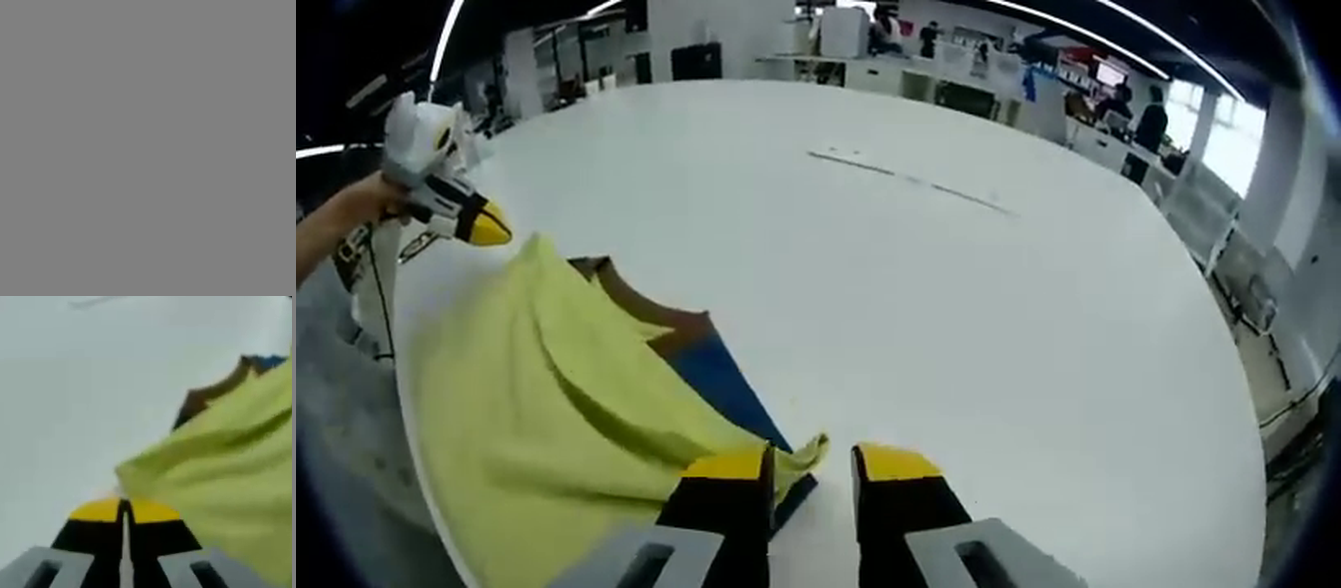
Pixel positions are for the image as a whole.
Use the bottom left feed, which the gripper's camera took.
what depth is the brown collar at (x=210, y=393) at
21.7 cm
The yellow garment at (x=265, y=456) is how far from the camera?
18.1 cm
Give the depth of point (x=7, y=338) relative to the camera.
28.1 cm
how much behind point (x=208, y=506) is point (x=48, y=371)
7.9 cm
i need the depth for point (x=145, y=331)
29.1 cm
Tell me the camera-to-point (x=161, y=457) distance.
15.8 cm
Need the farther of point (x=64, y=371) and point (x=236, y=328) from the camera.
Point (x=236, y=328)
